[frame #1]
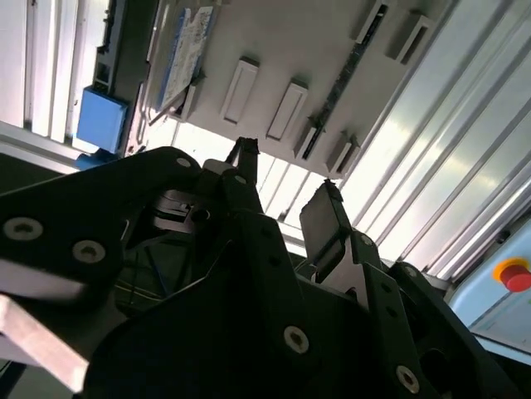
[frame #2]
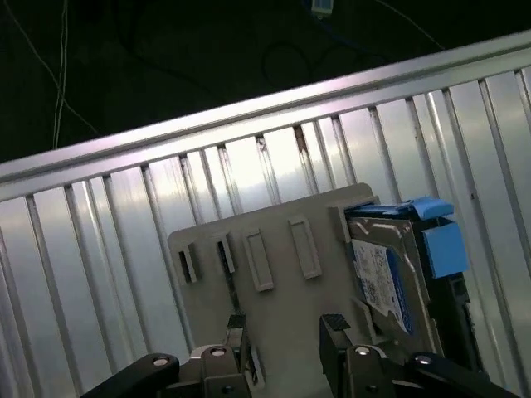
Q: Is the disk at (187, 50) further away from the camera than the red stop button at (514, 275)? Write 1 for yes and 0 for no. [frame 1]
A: 0
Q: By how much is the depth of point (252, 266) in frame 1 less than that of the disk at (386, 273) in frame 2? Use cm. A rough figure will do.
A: 15 cm.
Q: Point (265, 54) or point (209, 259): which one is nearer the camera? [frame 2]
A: Point (209, 259).
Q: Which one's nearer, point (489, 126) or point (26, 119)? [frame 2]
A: Point (489, 126).
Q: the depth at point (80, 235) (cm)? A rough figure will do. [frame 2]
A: 33 cm.
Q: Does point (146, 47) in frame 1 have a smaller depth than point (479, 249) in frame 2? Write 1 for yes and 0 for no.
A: 1
